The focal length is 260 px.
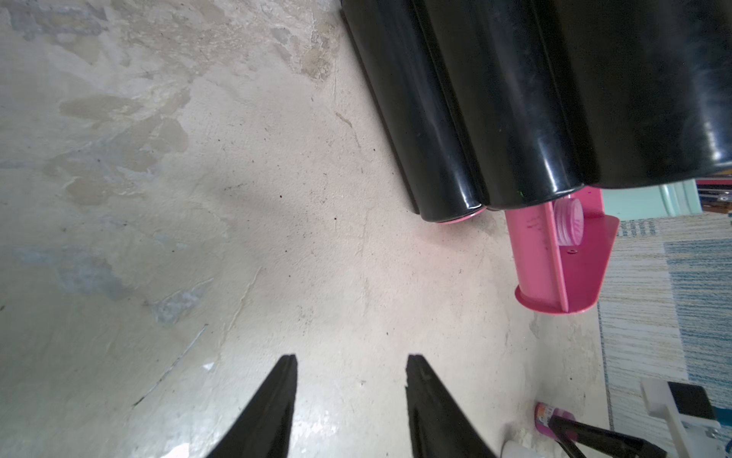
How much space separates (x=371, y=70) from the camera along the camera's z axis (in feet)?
0.695

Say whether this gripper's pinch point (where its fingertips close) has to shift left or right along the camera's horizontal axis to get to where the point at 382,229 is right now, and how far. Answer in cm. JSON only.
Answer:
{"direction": "right", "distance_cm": 2.3}

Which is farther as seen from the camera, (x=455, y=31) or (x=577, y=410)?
(x=577, y=410)

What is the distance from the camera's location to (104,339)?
113 millimetres

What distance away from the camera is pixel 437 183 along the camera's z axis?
0.665ft

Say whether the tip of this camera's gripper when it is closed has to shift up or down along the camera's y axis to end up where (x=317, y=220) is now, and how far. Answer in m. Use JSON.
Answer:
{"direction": "up", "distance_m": 0.052}

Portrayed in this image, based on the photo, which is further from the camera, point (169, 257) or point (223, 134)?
point (223, 134)

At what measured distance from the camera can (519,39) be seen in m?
0.142

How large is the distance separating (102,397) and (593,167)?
10.25 inches

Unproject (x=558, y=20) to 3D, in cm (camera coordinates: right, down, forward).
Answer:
(10.2, -9.4, 12.8)

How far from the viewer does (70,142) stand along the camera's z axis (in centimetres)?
11.5

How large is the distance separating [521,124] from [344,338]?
0.561 ft

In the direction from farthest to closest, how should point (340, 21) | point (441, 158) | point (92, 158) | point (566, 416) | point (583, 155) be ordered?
point (566, 416)
point (340, 21)
point (441, 158)
point (583, 155)
point (92, 158)

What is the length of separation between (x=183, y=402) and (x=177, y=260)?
0.065 m

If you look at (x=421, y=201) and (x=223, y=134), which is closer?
(x=223, y=134)

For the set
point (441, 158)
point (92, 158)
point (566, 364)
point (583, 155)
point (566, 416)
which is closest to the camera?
point (92, 158)

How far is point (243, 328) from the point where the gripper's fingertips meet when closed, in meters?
0.080

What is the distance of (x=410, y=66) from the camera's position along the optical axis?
188mm

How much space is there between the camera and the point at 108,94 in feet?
0.410

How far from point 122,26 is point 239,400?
0.636ft

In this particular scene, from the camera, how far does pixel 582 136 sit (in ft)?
0.458

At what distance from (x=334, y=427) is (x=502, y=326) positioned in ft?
0.765

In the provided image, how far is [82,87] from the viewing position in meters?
0.120

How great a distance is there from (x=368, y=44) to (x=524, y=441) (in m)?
0.427

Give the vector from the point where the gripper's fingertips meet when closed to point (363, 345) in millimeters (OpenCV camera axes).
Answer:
(6, 35, 94)

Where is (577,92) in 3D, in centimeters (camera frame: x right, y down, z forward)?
(11.6, -6.3, 13.3)

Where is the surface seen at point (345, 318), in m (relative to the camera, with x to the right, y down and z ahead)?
(-0.007, 0.064, 0.183)
